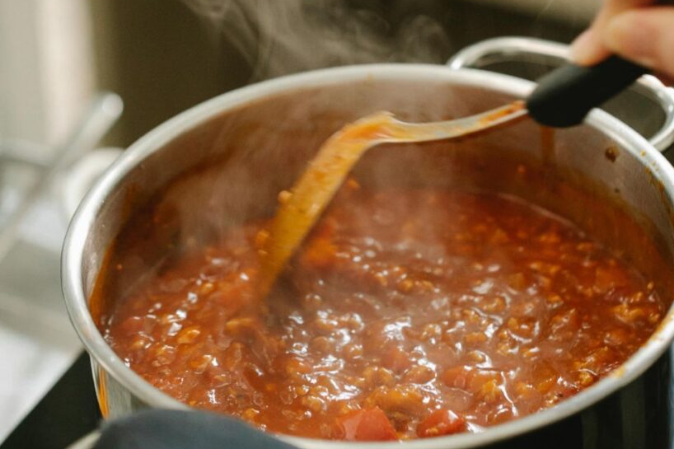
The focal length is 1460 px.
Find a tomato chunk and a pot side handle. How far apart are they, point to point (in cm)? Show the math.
Tomato chunk: pixel (366, 425), depth: about 53.0 cm
Pot side handle: pixel (563, 55), depth: about 61.0 cm
Offset in the image plane: about 16.3 cm
Depth offset = 61.0 - 53.0 = 8.0 cm
Straight-line distance = sqrt(offset in the image plane^2 + depth offset^2) = sqrt(16.3^2 + 8.0^2) = 18.2 cm
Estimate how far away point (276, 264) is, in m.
0.613
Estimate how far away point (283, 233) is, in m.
0.609
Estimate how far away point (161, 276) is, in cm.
64.5
